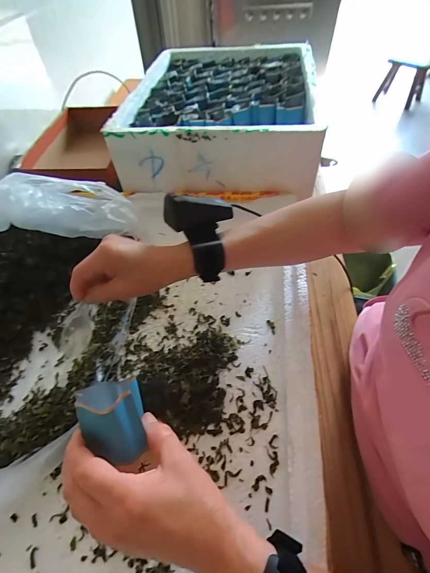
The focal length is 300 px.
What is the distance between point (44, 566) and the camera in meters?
0.273

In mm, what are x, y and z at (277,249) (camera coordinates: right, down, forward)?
(74, -44, 355)

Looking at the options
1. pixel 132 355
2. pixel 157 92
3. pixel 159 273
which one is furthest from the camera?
pixel 157 92

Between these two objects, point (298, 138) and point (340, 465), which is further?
point (298, 138)

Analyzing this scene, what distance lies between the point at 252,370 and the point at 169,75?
2.394 ft

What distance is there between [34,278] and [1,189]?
131 millimetres

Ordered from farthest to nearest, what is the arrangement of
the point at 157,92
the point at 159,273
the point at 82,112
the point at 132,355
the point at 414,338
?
the point at 82,112 > the point at 157,92 > the point at 132,355 > the point at 159,273 > the point at 414,338

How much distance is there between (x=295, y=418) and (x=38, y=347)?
344 mm

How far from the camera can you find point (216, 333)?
0.408m

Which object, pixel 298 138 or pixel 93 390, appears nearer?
pixel 93 390

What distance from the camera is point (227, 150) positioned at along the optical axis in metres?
0.505

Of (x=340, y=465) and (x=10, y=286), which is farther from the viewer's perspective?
(x=10, y=286)

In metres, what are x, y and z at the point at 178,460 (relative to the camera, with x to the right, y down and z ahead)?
(-0.028, 0.136, 0.234)

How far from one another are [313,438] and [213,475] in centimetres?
10.8

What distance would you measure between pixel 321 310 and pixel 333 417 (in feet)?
0.501

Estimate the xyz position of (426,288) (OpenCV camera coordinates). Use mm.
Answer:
(161, 2, 228)

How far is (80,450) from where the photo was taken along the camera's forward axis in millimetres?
224

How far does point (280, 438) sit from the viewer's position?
323mm

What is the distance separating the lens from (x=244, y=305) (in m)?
0.435

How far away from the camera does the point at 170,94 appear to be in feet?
2.144

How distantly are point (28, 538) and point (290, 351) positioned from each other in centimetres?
32.3

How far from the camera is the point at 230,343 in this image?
1.301 ft

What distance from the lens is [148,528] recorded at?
0.200m
